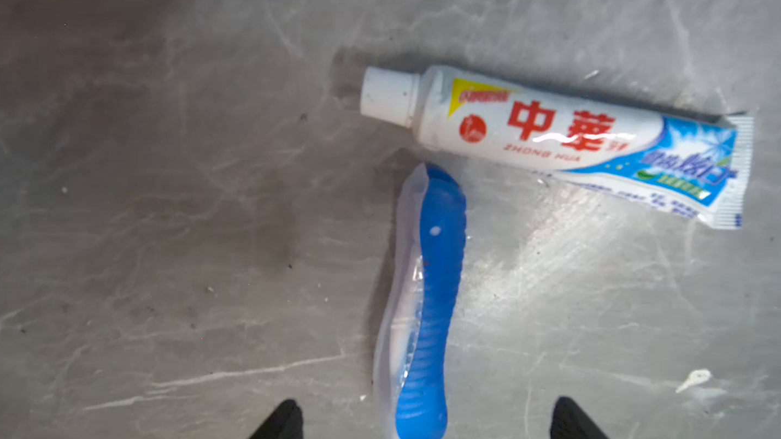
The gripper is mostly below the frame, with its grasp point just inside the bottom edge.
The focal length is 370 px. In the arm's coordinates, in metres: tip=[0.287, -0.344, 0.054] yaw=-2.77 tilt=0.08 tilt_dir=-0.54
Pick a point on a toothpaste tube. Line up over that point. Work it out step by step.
Toothpaste tube: at (671, 163)
Going straight down, the gripper lands at: (432, 347)
Offset right in the picture ≈ 0.060 m
Offset up in the picture ≈ 0.057 m
Picture right, in the arm's axes = (cos(yaw), sin(yaw)) = (cos(-2.77), sin(-2.77)) = (-0.932, -0.363)
Picture up, in the arm's axes = (-sin(yaw), cos(yaw)) = (0.363, -0.932)
Move = offset right × picture right + offset up × picture up = 0.060 × (-0.932, -0.363) + 0.057 × (0.363, -0.932) = (-0.035, -0.075) m
Target = tip + move = (0.287, -0.344) + (-0.035, -0.075) = (0.252, -0.419) m
Distance to move = √((-0.035)² + (-0.075)²) = 0.083 m
Lined up to begin with (within 0.02 m)? 0.083 ≥ 0.02, so no
